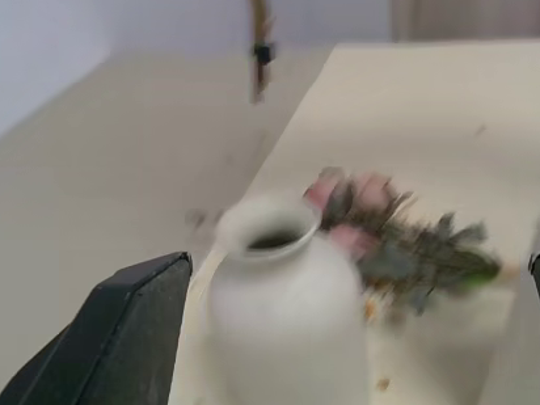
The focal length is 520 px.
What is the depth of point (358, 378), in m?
0.271
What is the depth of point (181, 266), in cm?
9.3
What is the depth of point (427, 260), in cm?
34.4
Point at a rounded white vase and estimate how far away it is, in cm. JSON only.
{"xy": [286, 304], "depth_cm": 22.5}
